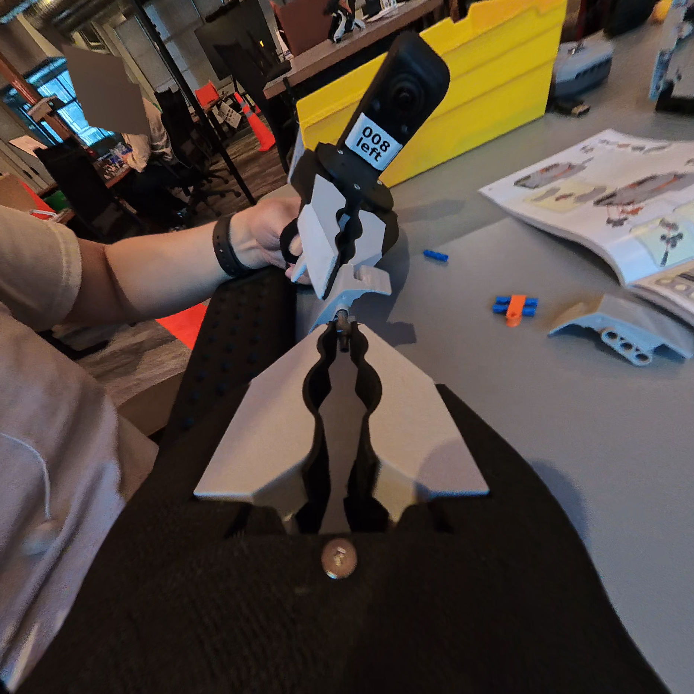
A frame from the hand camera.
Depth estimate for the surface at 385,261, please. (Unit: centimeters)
Approximately 28.9 centimeters.
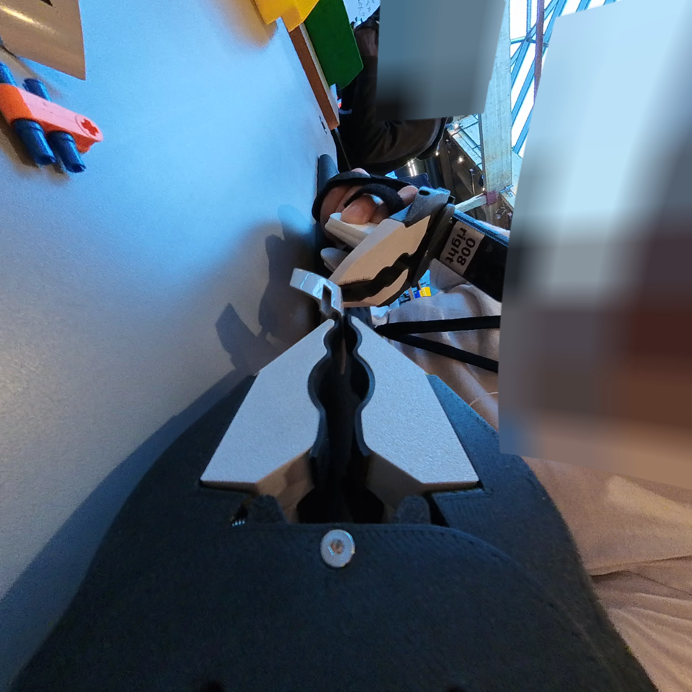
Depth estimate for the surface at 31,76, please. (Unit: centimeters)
Approximately 8.9 centimeters.
